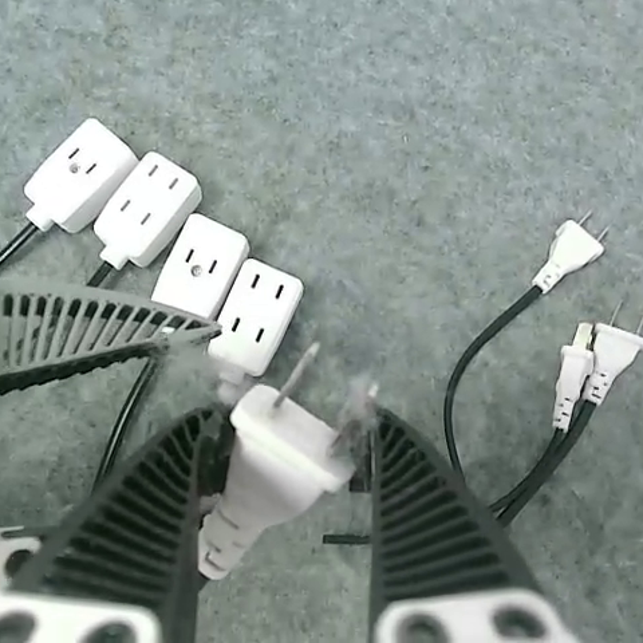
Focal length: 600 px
- The end socket width, in cm? Round it.
= 3
- The white plug or the end socket: which one is farther away from the camera?
= end socket
- Can you estimate how long the end socket is, in cm? Round it.
= 5
